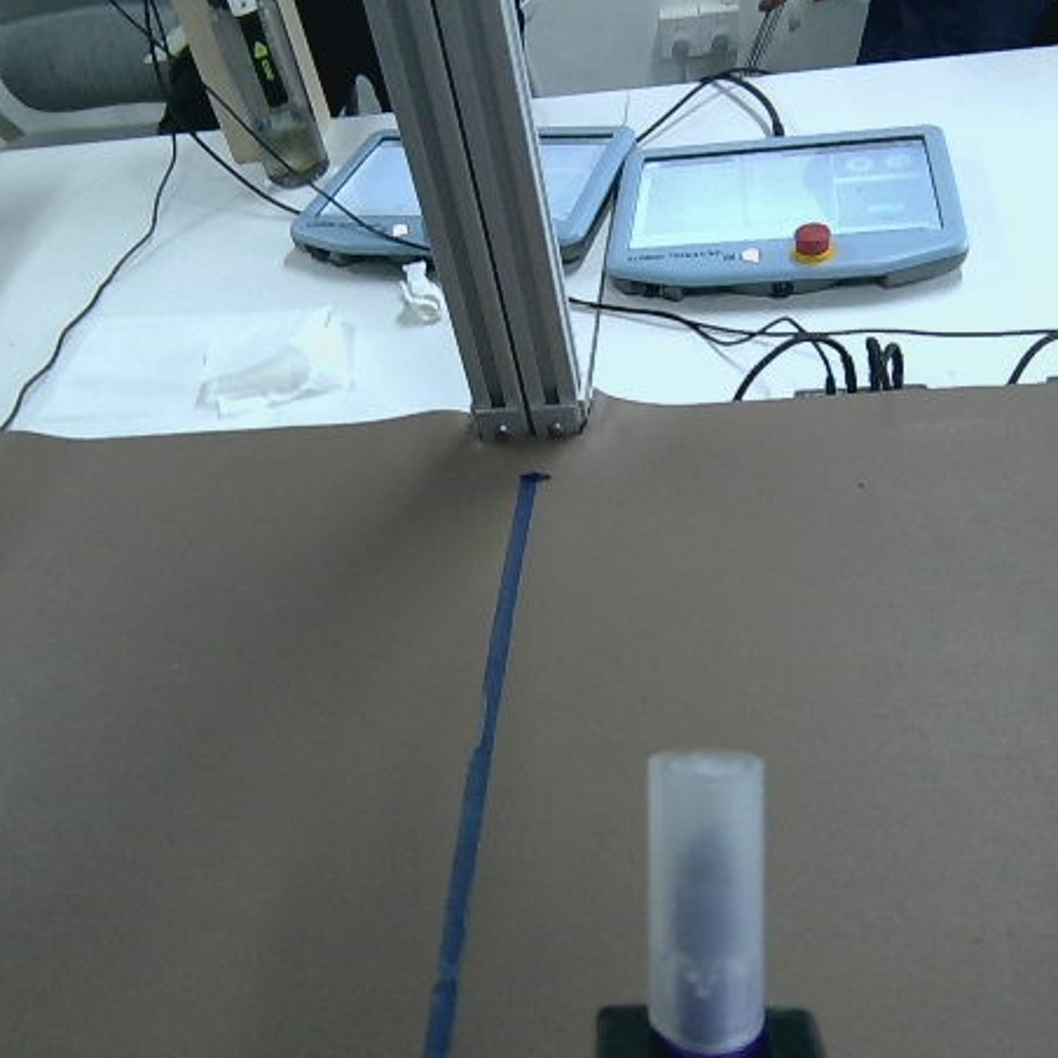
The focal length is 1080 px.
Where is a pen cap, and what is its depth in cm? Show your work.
Position in the image: (705, 794)
Endpoints: (649, 903), (761, 903)
Span in pixels = 761 - 649 = 112 px
Actual span ~ 1.4 cm
Depth = focal length * actual span / span in pixels = 1080 * 1.4 / 112 = 13.5 cm
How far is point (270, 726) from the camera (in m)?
0.520
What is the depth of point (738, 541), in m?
0.566
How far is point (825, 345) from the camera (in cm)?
78.4
